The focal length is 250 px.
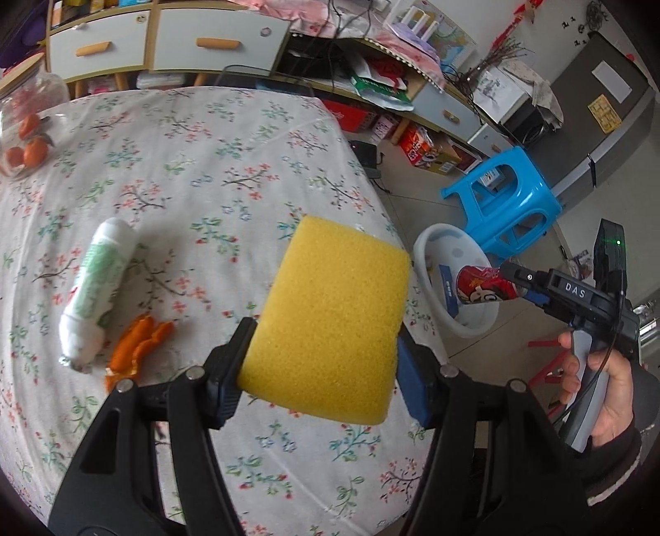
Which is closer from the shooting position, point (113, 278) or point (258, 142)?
point (113, 278)

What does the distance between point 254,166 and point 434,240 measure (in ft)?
1.027

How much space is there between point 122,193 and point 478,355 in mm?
991

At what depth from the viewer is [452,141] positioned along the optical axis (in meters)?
1.123

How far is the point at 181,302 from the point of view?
170mm

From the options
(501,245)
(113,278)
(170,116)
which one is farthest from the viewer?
(501,245)

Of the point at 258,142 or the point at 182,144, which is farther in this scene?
the point at 258,142

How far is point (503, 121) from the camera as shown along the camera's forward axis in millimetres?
878

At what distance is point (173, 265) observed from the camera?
17.9cm

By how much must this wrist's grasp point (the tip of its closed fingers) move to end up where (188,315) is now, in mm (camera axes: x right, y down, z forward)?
(-98, 7, 38)

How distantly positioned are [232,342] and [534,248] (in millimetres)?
2194

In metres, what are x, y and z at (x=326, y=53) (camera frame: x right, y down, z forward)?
(0.016, -0.628, 0.588)

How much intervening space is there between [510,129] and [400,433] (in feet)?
5.033

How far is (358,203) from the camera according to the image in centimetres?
29.3

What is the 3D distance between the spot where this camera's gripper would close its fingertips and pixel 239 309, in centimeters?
8.4

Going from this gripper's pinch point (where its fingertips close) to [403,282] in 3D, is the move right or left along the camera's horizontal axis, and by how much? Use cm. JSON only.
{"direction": "right", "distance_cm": 3.9}

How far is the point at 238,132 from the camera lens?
0.272 metres

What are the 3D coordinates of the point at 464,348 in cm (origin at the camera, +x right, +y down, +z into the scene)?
(47.1, 29.2, 69.8)

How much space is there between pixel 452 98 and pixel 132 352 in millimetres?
1203

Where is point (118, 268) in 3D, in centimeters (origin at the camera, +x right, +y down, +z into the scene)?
(-14.3, 0.6, 13.7)

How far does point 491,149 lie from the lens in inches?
44.08

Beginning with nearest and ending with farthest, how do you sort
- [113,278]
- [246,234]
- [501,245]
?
[113,278] < [246,234] < [501,245]

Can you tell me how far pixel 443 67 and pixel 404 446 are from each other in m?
1.396

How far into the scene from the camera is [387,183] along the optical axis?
90.6cm

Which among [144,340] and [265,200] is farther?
[265,200]

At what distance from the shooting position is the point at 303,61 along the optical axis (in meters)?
0.594

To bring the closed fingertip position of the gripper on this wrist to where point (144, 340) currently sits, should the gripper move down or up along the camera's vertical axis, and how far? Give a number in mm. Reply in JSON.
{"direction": "down", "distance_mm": 19}
